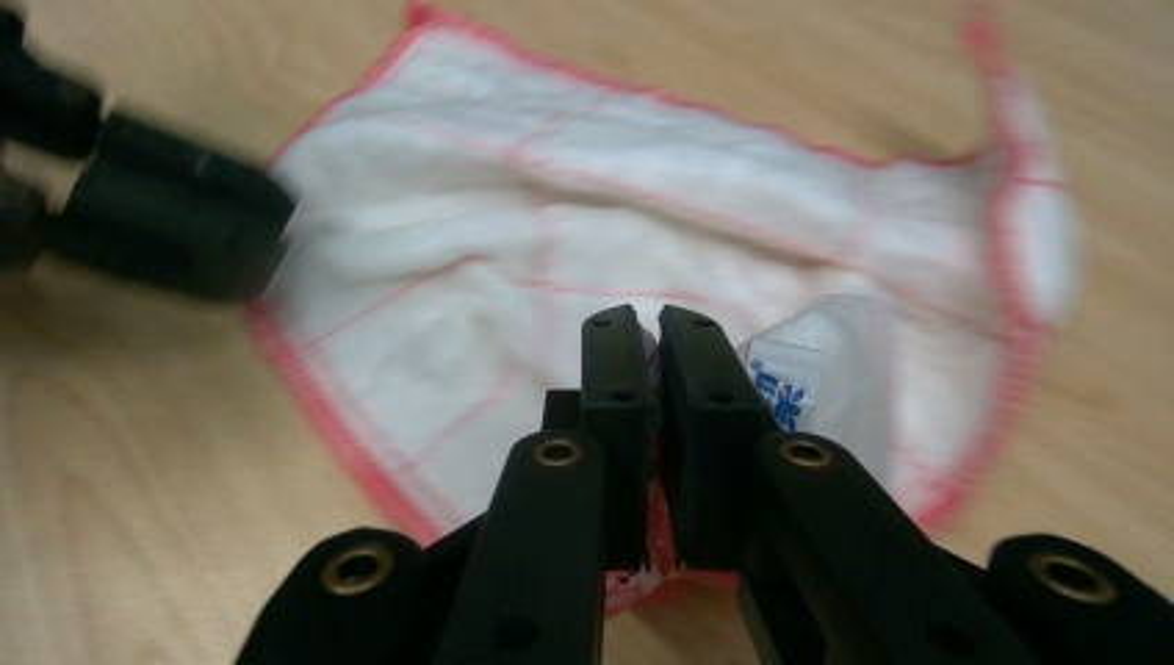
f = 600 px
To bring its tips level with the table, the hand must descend 5.2 centimeters.
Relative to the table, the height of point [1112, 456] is 0.0 centimeters.
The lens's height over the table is 15.0 centimeters.
